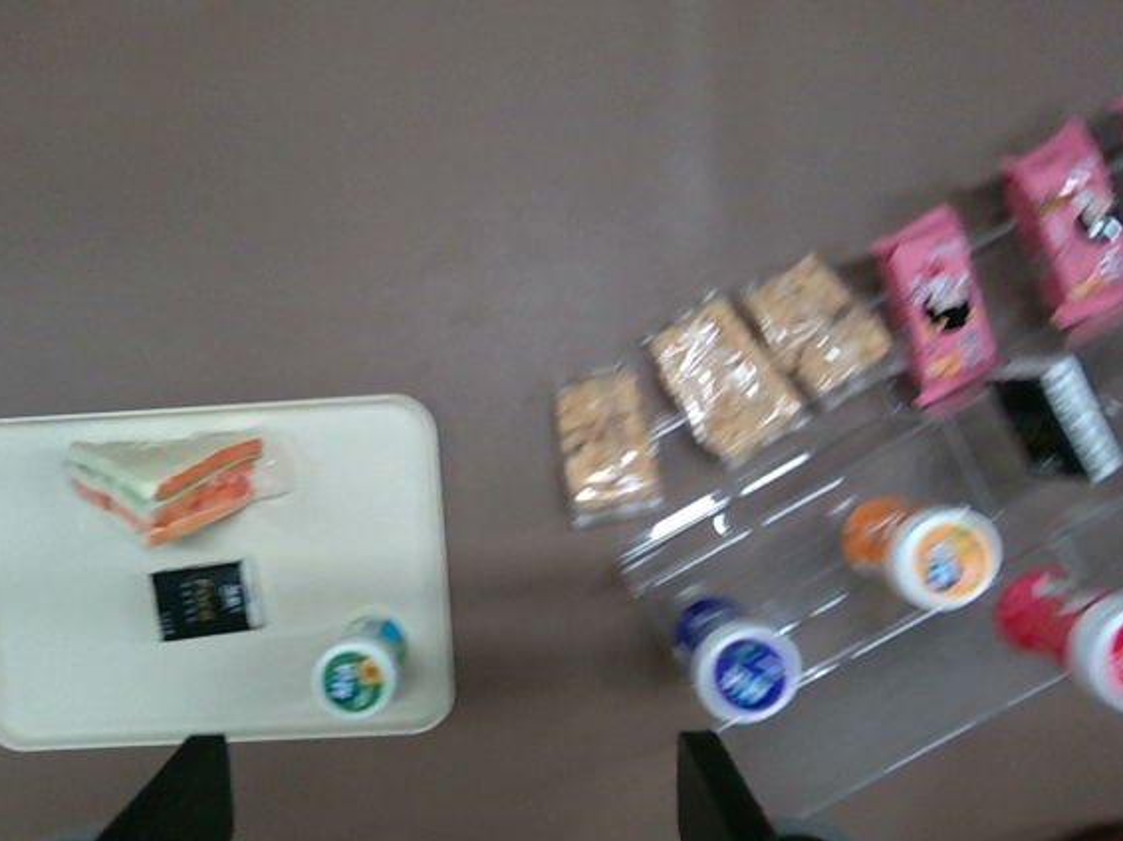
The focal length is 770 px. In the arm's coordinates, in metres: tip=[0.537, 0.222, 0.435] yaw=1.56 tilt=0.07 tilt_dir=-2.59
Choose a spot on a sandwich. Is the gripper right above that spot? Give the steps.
Sandwich: at (167, 486)
Where the gripper would land: (520, 505)
Error right in the image: about -0.230 m
Error up in the image: about 0.028 m
Image right, in the arm's axes = (cos(yaw), sin(yaw)) = (cos(1.56), sin(1.56)) = (0.011, 1.000)
Image up, in the arm's axes = (-sin(yaw), cos(yaw)) = (-1.000, 0.011)
Move = error right * image right + error up * image up = -0.230 * (0.011, 1.000) + 0.028 * (-1.000, 0.011) = (-0.031, -0.230) m
Goal = tip + move = (0.537, 0.222) + (-0.031, -0.230) = (0.506, -0.008) m
Length of the move = sqrt((-0.031)^2 + (-0.230)^2) = 0.232 m
Lined up (within 0.02 m)? 0.232 >= 0.02, so no
